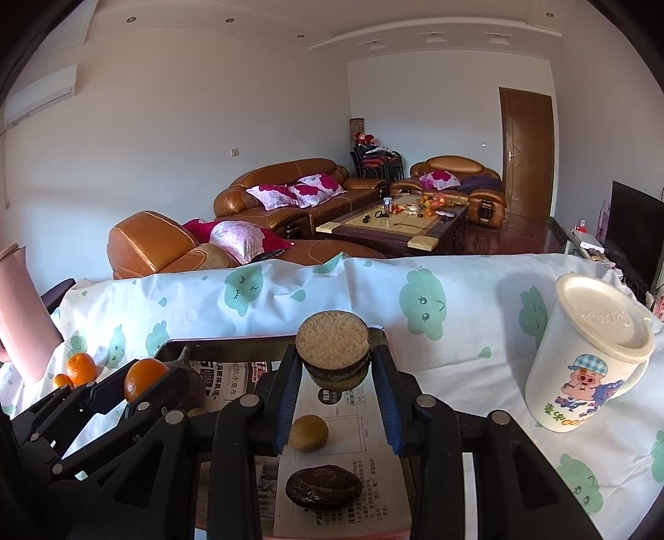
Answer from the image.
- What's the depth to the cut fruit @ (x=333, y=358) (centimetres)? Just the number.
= 10.4
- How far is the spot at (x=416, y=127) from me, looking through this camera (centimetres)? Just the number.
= 343.3
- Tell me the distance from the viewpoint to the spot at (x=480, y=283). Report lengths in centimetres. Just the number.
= 21.6
